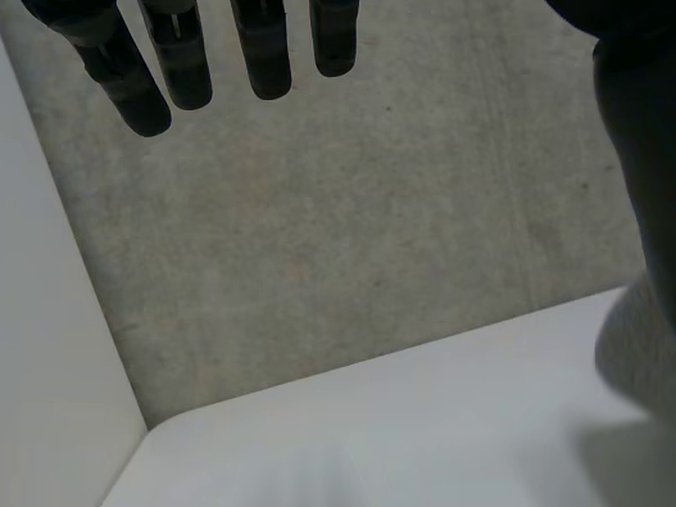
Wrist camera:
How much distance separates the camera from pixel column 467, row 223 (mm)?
about 671 mm
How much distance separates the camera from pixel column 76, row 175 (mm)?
about 643 mm
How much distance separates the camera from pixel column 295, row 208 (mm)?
about 659 mm
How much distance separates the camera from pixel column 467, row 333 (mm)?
about 690 mm
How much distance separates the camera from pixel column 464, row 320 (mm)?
about 692 mm
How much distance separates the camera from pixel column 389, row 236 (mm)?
about 670 mm
